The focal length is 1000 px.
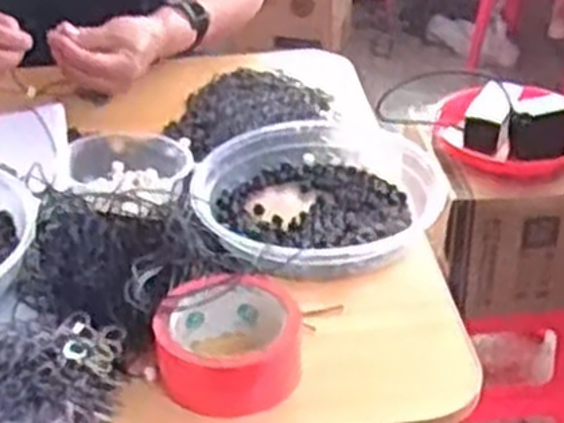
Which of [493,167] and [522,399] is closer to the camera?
[493,167]

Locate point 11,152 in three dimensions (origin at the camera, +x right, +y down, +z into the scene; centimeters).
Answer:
(-23.8, -5.1, 90.1)

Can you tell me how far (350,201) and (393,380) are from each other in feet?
0.705

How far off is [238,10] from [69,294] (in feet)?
1.771

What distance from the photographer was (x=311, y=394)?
0.680 meters

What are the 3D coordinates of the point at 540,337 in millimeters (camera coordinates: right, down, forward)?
(472, 230, 1787)

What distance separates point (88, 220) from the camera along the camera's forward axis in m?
0.765

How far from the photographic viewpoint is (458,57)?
2846 mm

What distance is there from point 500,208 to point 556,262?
0.122m

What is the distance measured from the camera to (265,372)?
2.194 feet

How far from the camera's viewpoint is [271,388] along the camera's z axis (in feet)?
2.198

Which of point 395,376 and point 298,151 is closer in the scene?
point 395,376

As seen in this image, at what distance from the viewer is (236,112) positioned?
0.983 metres

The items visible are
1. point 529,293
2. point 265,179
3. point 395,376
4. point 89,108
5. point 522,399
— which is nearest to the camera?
point 395,376

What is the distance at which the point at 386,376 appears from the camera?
693mm

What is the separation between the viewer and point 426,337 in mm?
721

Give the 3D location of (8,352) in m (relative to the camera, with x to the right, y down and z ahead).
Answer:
(-0.179, 0.093, 0.662)

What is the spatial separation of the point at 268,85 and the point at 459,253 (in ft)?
1.567

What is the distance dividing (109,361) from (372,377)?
0.183 meters

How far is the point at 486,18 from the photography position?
8.942 feet

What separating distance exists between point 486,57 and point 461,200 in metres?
1.527

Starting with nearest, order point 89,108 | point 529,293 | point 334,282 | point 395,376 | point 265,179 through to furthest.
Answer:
point 395,376 < point 334,282 < point 265,179 < point 89,108 < point 529,293
